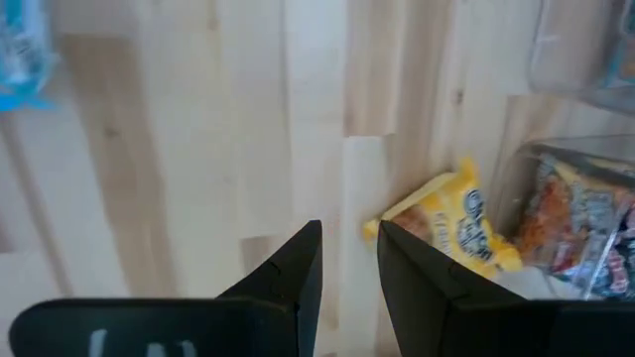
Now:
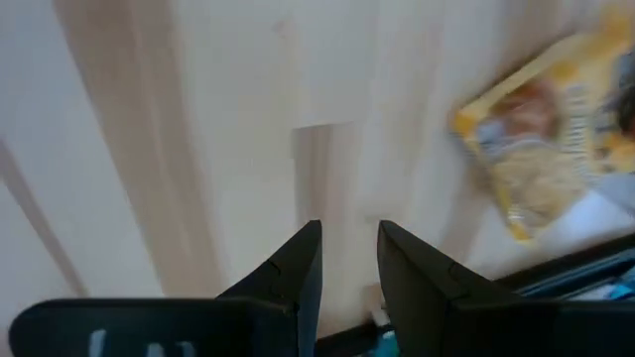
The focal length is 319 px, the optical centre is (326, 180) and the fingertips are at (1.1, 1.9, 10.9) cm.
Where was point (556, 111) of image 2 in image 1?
[428, 230]
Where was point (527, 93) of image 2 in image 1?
[409, 215]
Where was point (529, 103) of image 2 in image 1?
[409, 223]
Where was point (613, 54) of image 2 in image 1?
[462, 191]
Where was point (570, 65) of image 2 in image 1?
[436, 197]
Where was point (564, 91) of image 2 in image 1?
[433, 216]
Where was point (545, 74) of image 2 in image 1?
[421, 202]
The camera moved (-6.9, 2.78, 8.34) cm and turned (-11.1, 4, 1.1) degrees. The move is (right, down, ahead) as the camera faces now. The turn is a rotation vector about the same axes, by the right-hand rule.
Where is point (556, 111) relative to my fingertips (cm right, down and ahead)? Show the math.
Match in image 1: (428, 230)
Lens distortion: small
Without the rotation = (428, 230) rotated by (11.1, -4, -1.1) degrees = (403, 166)
Disparity in x = 403 - 556 = -153 px
Pixels from centre = 403 - 326 = 77 px
Depth = (focal length * move right - pixels from centre * move ahead) / disparity = (319 * (-6.9) - 77 * 8.34) / (-153) = (-2201.1 - 642.18) / (-153) = -2843.28 / (-153) = 18.6 cm
Right of the camera = (x - centre x) * depth / focal length = (556 - 326) * 18.6 / 319 = 13.4 cm
Down from the camera = (y - centre y) * depth / focal length = (111 - 180) * 18.6 / 319 = -4.0 cm
Offset = (right, down, depth) - fingertips = (13.4, -4.0, 18.6) - (1.1, 1.9, 10.9) = (12.3, -5.9, 7.7) cm
Would the fingertips close on that exact spot? no
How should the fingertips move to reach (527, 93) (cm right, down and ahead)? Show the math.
Match in image 1: (409, 215)
Lens distortion: small
Without the rotation = (409, 215) rotated by (11.1, -4, -1.1) degrees = (385, 152)
Disparity in x = 385 - 527 = -142 px
Pixels from centre = 385 - 326 = 59 px
Depth = (focal length * move right - pixels from centre * move ahead) / disparity = (319 * (-6.9) - 59 * 8.34) / (-142) = (-2201.1 - 492.06) / (-142) = -2693.16 / (-142) = 19.0 cm
Right of the camera = (x - centre x) * depth / focal length = (527 - 326) * 19.0 / 319 = 12.0 cm
Down from the camera = (y - centre y) * depth / focal length = (93 - 180) * 19.0 / 319 = -5.2 cm
Offset = (right, down, depth) - fingertips = (12.0, -5.2, 19.0) - (1.1, 1.9, 10.9) = (10.9, -7.1, 8.1) cm
Would the fingertips close on that exact spot? no
